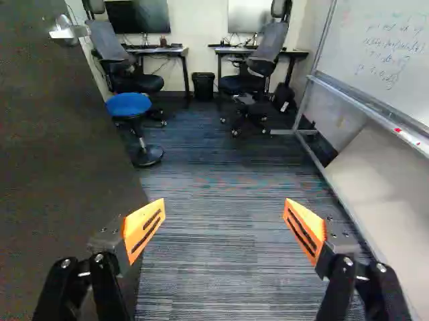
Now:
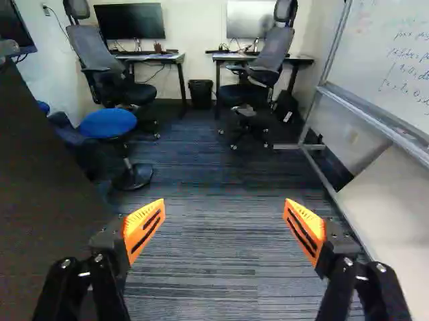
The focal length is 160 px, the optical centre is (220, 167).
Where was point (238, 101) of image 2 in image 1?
[239, 90]
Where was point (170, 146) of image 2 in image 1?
[176, 132]
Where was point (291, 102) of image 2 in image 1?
[287, 93]
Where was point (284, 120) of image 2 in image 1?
[281, 110]
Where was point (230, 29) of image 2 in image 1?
[231, 25]
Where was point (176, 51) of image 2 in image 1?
[180, 45]
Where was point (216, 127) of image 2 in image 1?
[218, 116]
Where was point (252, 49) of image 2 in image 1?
[251, 43]
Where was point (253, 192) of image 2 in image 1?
[252, 168]
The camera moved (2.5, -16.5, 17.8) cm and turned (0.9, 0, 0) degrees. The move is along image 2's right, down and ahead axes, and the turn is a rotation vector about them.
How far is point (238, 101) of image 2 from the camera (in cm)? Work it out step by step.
Same point in image 1: (239, 90)
Lens distortion: small
Without the rotation = (239, 90) rotated by (-0.9, 0, 0) degrees = (239, 93)
Disparity in y = 93 - 101 = -8 px, too small to triangulate
Depth ≈ 146.2 cm
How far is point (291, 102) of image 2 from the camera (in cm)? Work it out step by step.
Same point in image 1: (287, 93)
Lens distortion: small
Without the rotation = (287, 93) rotated by (-0.9, 0, 0) degrees = (287, 96)
Disparity in y = 96 - 102 = -6 px, too small to triangulate
Depth ≈ 220.4 cm
